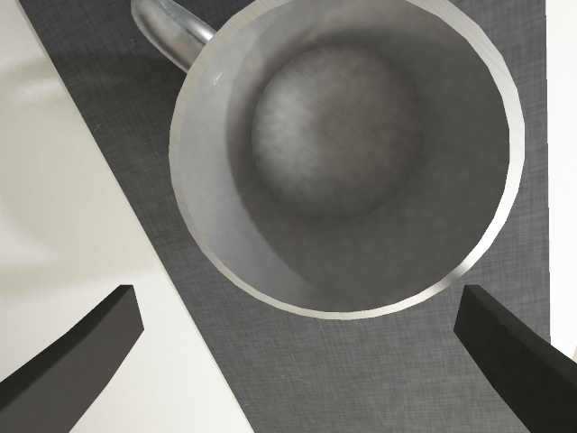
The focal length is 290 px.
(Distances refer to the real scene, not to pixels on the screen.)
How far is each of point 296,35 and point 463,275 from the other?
154 mm

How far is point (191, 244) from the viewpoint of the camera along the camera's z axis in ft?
0.62

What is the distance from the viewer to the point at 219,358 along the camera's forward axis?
0.23 metres

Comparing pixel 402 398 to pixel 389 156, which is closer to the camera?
pixel 389 156

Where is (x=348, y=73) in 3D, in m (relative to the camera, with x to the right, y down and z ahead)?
(0.028, -0.066, 0.132)

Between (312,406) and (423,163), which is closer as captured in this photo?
(423,163)

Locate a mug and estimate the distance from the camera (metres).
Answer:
[340,147], 0.145 metres

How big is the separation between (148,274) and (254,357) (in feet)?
0.33

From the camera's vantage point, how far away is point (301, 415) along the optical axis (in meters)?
0.24

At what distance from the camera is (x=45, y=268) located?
223 millimetres

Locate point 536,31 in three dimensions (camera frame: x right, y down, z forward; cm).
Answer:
(10.2, -7.6, 11.8)

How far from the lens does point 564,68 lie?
0.404 feet

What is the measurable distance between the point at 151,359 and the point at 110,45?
9.19 inches

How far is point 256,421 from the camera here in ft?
0.83

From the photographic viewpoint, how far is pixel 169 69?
5.82 inches

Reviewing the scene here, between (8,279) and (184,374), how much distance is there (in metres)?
0.16

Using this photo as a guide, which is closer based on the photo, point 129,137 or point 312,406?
point 129,137

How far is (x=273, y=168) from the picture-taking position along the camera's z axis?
155mm
